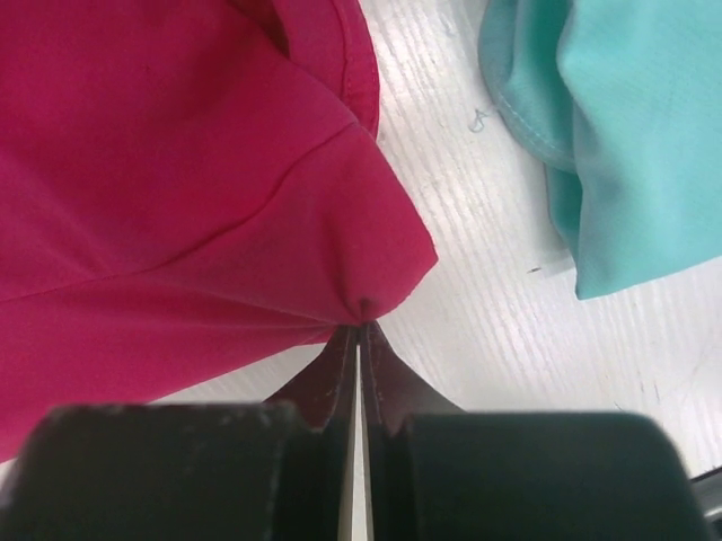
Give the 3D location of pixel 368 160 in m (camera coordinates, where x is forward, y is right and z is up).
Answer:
(0.144, 0.002, 0.038)

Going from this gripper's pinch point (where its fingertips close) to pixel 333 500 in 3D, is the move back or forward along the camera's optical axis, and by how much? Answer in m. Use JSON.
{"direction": "back", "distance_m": 0.089}

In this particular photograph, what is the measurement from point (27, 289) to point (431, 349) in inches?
6.01

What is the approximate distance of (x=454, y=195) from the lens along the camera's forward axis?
0.160 metres

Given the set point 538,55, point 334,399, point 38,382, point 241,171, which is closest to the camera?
point 334,399

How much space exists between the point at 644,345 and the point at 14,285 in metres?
0.258

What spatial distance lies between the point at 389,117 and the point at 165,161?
7.4 centimetres

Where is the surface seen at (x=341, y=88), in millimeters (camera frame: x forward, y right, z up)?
(138, -7, 59)

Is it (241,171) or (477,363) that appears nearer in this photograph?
(241,171)

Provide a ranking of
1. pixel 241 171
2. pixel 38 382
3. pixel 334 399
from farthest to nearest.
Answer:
pixel 38 382 → pixel 241 171 → pixel 334 399

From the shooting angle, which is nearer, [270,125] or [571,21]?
[571,21]

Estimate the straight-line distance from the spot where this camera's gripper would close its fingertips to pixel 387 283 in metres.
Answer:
0.018

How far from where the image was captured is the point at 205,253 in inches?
5.90

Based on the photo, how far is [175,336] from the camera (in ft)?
0.533

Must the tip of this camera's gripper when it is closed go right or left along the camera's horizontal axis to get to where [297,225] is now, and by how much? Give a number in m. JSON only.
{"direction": "left", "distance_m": 0.021}

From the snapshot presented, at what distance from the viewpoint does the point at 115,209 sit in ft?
0.469

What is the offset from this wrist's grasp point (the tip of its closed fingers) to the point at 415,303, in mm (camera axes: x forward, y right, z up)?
(29, 23, 7)

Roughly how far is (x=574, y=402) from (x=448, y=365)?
0.237 ft

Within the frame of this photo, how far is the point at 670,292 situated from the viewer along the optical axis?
191mm

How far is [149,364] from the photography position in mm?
167

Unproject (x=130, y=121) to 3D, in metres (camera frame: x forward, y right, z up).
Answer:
(0.134, -0.071, 0.048)

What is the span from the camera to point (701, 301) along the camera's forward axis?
195 mm

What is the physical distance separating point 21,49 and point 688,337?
0.908ft

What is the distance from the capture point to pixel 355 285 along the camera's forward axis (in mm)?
150

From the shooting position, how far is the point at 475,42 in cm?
13.9

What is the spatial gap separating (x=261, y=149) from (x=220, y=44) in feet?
0.104

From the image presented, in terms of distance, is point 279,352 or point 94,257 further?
point 279,352
